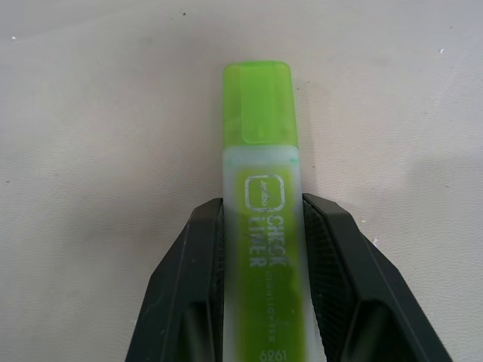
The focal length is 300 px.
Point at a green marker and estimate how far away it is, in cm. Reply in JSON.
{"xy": [262, 218], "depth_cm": 8.3}
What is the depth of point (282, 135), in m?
0.089
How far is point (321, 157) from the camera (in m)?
0.108
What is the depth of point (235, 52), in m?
0.119
